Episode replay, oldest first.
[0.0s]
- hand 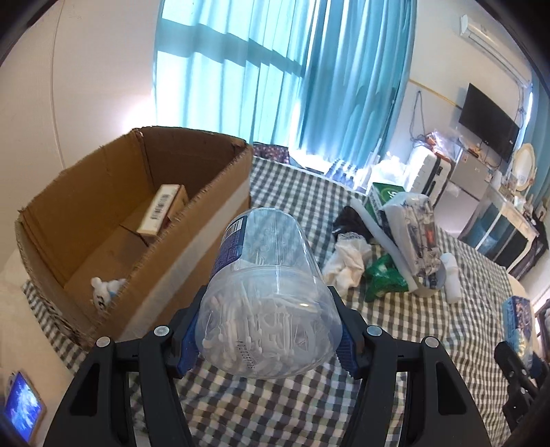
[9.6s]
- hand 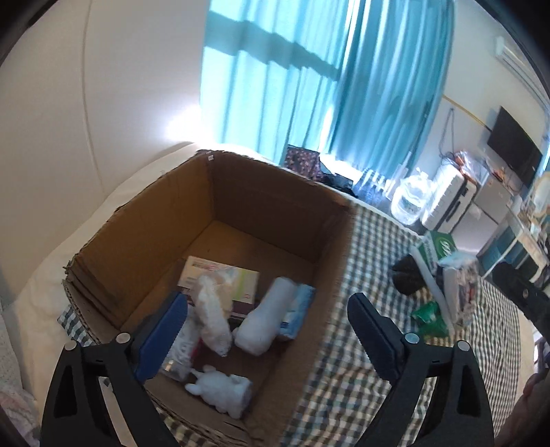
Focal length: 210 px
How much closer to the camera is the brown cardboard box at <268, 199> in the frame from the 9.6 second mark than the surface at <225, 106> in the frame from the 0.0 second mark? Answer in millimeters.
615mm
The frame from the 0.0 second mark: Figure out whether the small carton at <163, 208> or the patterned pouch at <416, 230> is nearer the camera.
the small carton
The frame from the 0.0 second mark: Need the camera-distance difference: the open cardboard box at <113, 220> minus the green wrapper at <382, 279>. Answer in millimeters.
40mm
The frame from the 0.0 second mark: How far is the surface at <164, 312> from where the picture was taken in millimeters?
148mm
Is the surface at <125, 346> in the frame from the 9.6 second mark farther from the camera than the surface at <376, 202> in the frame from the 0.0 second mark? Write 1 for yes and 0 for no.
0
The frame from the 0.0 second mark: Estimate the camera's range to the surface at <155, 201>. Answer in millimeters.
205mm
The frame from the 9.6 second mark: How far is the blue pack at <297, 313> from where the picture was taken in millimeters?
245mm
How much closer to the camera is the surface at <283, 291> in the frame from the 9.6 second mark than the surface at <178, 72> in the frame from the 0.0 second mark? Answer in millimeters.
329mm
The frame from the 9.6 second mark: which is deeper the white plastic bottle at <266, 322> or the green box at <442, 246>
the green box
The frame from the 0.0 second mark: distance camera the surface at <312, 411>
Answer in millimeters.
159mm
